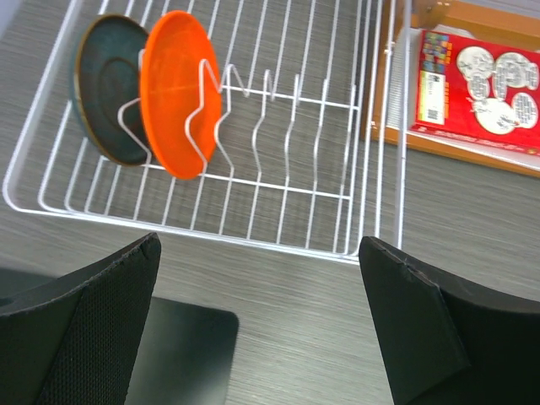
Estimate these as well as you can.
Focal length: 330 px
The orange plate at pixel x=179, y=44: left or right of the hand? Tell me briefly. From what I can see, left.
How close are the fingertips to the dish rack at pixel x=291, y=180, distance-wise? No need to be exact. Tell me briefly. Close to 24 cm.
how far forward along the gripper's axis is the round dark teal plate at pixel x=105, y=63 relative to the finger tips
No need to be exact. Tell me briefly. Around 21 cm to go.
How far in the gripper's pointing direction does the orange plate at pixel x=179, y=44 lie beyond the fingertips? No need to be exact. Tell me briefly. 22 cm forward.
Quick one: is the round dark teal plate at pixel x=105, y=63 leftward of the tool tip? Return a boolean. true
